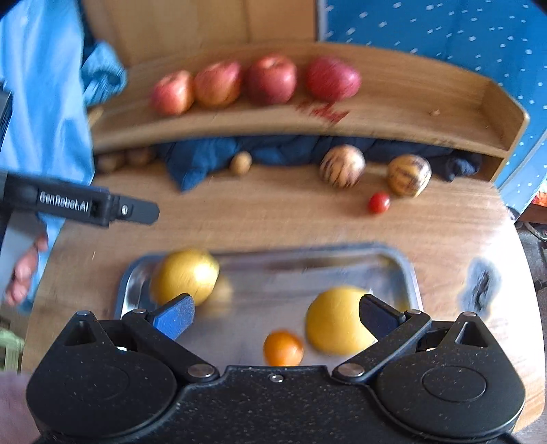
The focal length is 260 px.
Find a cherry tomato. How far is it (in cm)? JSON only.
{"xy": [378, 203], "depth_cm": 27.3}
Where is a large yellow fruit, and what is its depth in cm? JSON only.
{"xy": [337, 319], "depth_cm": 18.3}
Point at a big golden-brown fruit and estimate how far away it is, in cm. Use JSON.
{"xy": [184, 275], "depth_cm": 20.2}
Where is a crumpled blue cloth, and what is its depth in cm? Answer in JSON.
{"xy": [204, 157], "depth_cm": 31.1}
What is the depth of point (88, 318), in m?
0.071
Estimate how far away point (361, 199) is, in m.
0.296
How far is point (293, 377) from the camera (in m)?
0.055
